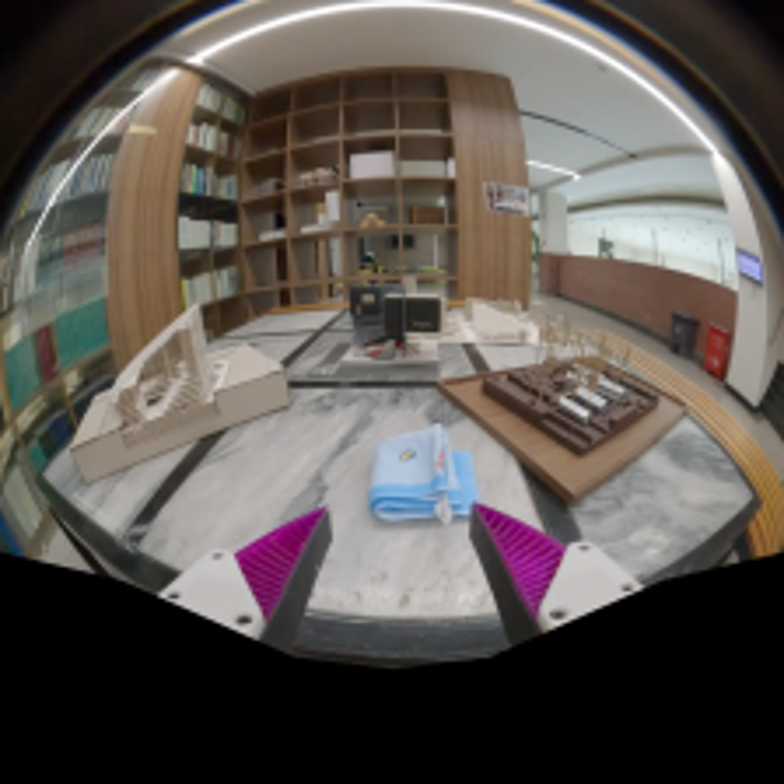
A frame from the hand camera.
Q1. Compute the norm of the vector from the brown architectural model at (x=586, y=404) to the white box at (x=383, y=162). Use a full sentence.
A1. The brown architectural model at (x=586, y=404) and the white box at (x=383, y=162) are 2.985 metres apart.

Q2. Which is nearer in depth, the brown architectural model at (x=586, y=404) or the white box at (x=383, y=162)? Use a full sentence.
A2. The nearer to the camera, of the brown architectural model at (x=586, y=404) and the white box at (x=383, y=162), is the brown architectural model.

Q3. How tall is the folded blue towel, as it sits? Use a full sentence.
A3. The folded blue towel stands 0.065 metres high.

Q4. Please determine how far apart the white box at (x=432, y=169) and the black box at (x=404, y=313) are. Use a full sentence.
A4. The actual distance between the white box at (x=432, y=169) and the black box at (x=404, y=313) is close to 5.110 metres.

